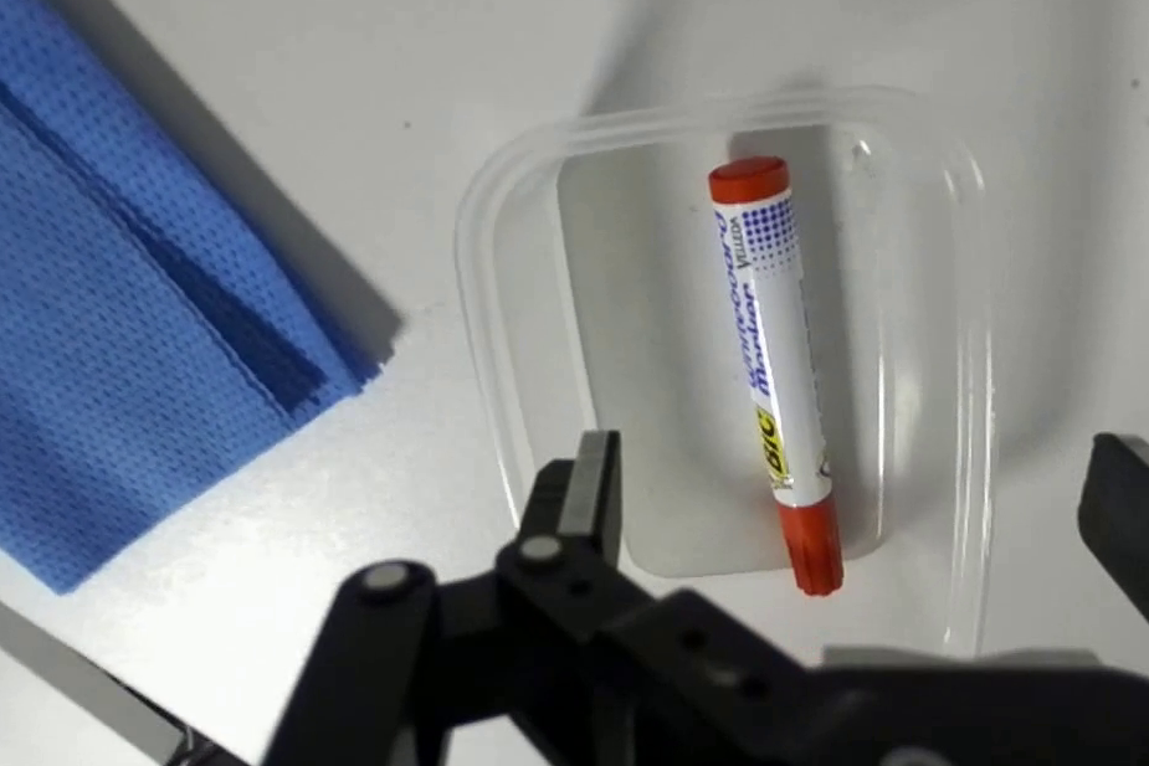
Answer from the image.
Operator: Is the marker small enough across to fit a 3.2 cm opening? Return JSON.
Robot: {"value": true}
